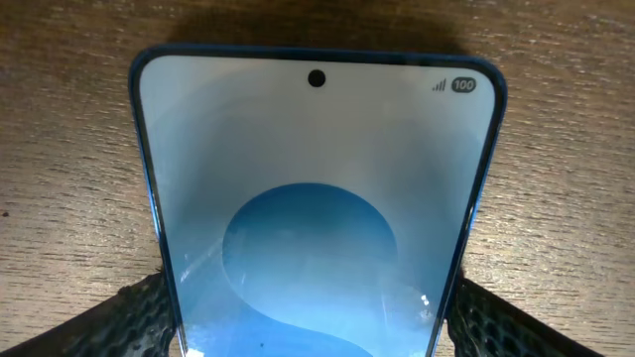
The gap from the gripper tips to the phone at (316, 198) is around 36 mm.
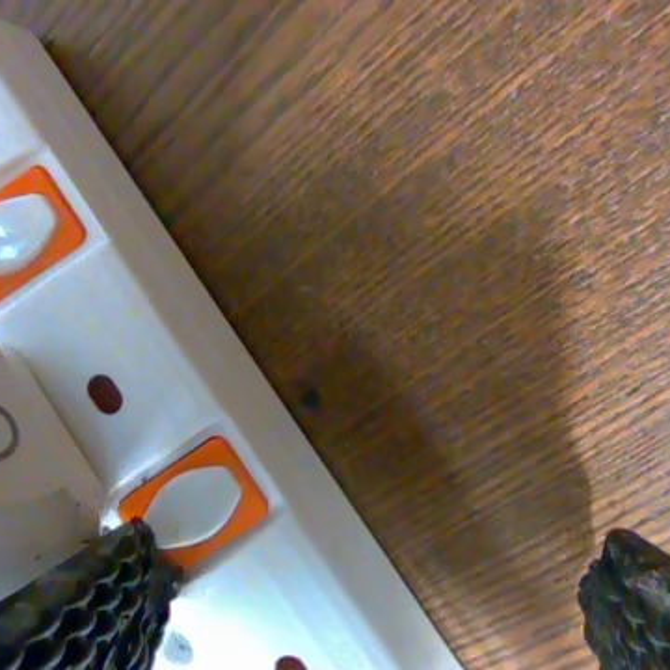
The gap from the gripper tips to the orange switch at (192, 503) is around 31 mm.
